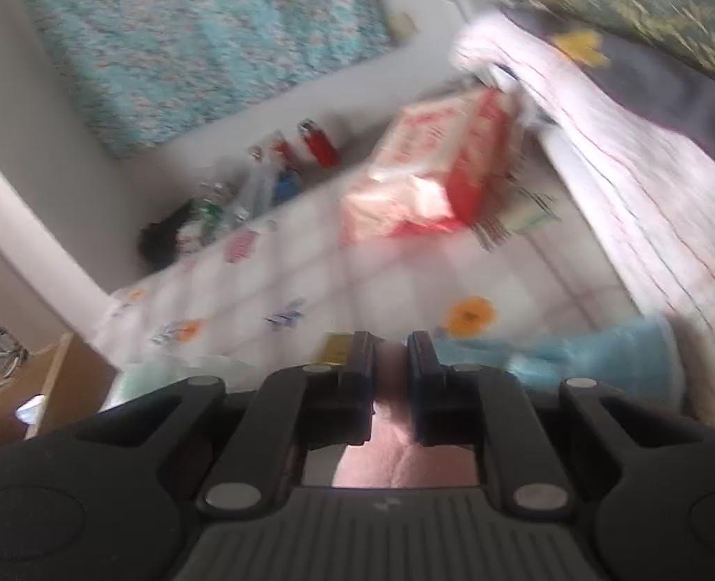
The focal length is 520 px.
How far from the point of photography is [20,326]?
1597 mm

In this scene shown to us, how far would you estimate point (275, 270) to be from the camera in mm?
536

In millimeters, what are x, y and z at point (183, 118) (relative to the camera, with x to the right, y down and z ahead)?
(-671, -638, 1825)

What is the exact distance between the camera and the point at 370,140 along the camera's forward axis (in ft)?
5.988

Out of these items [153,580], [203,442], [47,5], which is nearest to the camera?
[153,580]

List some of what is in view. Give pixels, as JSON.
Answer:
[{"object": "rolled light-blue towel", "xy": [590, 361]}]

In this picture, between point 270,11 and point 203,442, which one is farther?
point 270,11

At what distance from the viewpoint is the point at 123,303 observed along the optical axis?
0.724 metres

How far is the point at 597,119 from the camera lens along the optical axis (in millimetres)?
286

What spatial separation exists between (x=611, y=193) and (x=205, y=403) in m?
0.255

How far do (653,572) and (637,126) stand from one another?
28.6 cm

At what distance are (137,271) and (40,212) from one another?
18.27 inches

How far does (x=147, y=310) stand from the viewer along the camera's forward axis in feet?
2.155

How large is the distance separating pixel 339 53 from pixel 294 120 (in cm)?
30.8

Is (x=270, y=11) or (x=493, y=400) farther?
(x=270, y=11)

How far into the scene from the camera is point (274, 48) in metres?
1.676

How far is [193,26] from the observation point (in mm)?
1617

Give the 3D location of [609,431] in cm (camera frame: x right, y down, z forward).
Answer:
(3.7, 2.2, 6.9)
